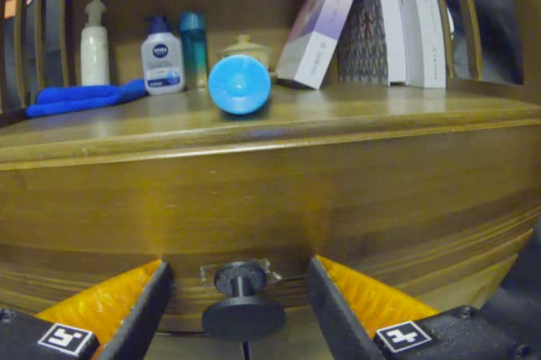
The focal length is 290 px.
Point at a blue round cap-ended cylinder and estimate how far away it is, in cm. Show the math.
Pixel: (239, 84)
Endpoints: (208, 85), (271, 85)
Size in pixels = 271 - 208 = 63 px
Physical size ≈ 3.3 cm
Distance from the camera = focal length × physical size / size in pixels = 290 × 3.3 / 63 = 15.2 cm
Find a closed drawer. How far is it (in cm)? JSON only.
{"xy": [231, 209], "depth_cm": 12.6}
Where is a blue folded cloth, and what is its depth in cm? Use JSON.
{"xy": [81, 98], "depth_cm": 31.2}
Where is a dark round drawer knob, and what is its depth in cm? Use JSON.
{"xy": [243, 304], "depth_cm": 10.1}
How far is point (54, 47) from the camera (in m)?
0.368
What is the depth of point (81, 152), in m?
0.120
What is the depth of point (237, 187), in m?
0.123
